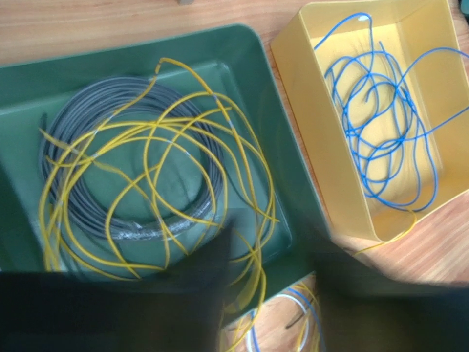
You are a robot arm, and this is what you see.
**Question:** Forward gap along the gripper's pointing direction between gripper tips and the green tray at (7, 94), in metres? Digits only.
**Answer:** 0.075

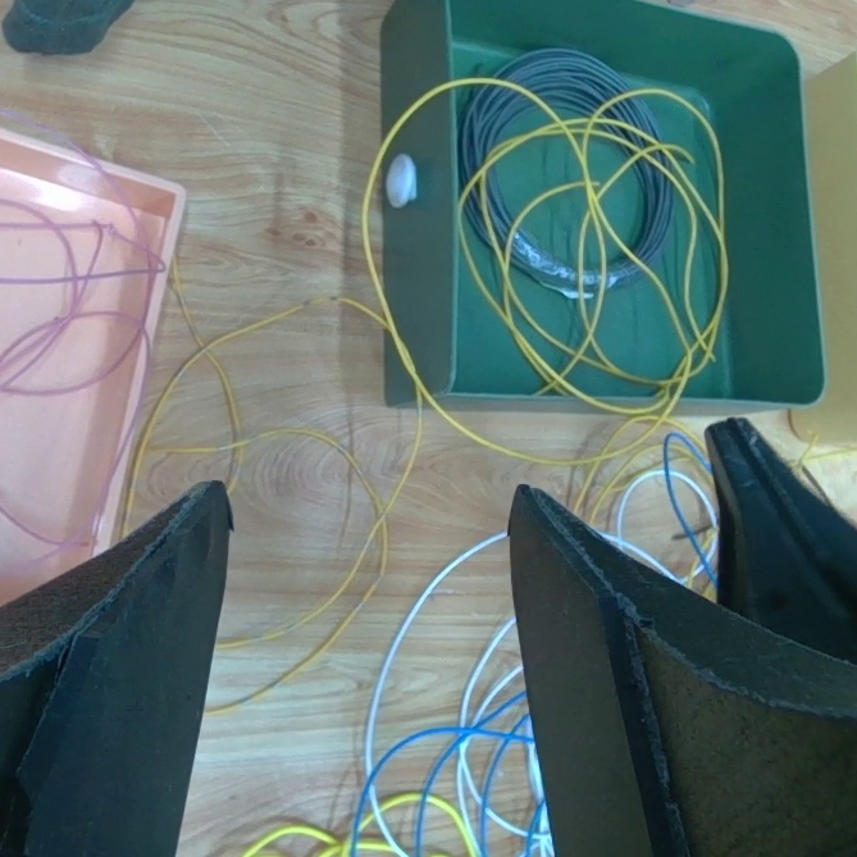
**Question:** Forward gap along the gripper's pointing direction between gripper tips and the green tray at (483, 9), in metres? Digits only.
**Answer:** 0.296

